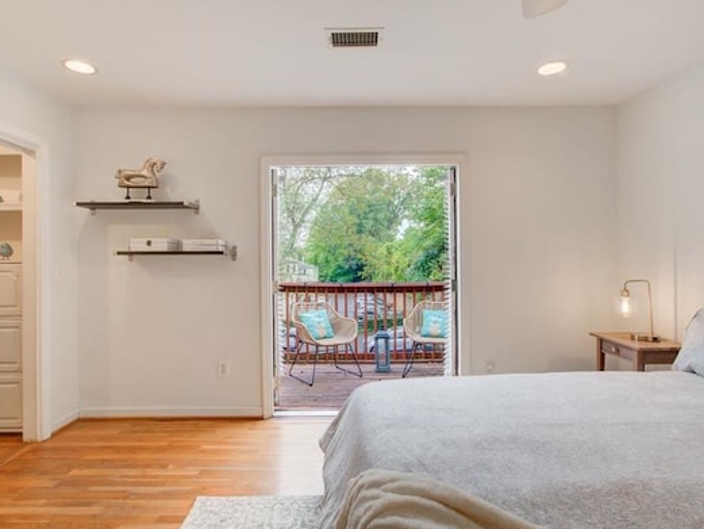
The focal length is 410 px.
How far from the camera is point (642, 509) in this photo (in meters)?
0.99

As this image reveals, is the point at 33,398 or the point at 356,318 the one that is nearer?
the point at 33,398

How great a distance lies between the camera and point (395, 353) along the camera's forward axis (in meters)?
5.45

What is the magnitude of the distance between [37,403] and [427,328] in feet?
11.8

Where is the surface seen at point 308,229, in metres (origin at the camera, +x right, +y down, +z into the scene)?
(-0.63, -0.52, 6.03)

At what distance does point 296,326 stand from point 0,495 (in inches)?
113

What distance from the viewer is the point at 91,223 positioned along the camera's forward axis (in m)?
3.27

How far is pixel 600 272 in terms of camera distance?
3.35m

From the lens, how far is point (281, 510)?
205 centimetres

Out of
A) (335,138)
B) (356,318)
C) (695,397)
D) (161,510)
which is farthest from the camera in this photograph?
(356,318)

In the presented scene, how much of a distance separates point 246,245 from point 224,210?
0.33 meters

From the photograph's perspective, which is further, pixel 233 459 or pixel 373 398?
pixel 233 459

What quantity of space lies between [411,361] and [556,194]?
2782mm

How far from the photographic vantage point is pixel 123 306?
329 centimetres

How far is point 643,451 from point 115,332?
342cm

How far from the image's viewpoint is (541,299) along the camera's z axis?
3.34 m

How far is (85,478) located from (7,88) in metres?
2.43

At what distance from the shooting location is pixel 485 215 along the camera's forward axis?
3322mm

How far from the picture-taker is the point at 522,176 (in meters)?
3.32

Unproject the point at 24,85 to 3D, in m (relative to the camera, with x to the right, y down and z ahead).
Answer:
(-2.19, -1.20, 2.73)

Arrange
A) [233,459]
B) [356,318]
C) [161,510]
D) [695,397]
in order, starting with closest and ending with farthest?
[695,397] < [161,510] < [233,459] < [356,318]

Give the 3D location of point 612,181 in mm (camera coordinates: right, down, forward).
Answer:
(2094, -664, 3332)

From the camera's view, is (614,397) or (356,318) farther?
(356,318)
